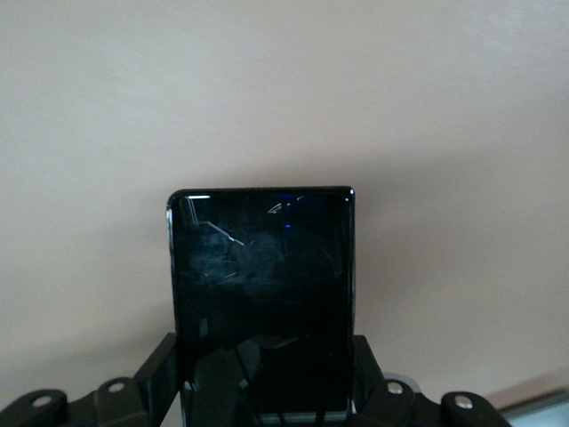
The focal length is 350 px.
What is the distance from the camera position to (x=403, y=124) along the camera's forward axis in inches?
8.31

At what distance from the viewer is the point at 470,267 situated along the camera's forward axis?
23.9 centimetres

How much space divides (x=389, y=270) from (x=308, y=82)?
0.13m

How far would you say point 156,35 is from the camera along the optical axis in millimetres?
183

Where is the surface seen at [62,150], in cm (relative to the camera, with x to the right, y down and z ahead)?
(-12.4, -3.7, 18.8)

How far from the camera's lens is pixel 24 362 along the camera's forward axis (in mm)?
209

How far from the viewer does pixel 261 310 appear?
145 mm

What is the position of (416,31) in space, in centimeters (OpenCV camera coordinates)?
(7.5, -10.8, 19.9)

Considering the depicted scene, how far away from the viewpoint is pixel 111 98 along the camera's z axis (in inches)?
7.32

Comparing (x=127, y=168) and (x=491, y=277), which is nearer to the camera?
(x=127, y=168)

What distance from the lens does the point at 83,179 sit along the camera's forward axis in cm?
19.2

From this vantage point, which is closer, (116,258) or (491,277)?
(116,258)

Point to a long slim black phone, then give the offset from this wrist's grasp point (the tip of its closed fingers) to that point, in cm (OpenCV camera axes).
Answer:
(261, 294), offset (0.0, -3.0, -2.1)

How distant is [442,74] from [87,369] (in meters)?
0.29

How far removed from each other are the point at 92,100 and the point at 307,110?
11.8 centimetres

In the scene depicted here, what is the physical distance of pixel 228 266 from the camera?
0.466 ft

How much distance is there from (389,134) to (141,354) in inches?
8.22

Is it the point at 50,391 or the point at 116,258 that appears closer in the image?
the point at 50,391
